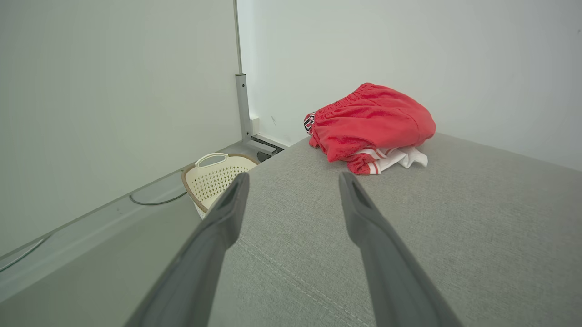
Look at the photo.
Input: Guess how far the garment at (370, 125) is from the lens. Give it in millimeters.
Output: 330
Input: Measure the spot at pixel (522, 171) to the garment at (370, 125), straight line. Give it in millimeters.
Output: 264
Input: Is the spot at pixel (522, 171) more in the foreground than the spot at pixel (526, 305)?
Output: nope
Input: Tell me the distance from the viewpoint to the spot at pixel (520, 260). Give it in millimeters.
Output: 214
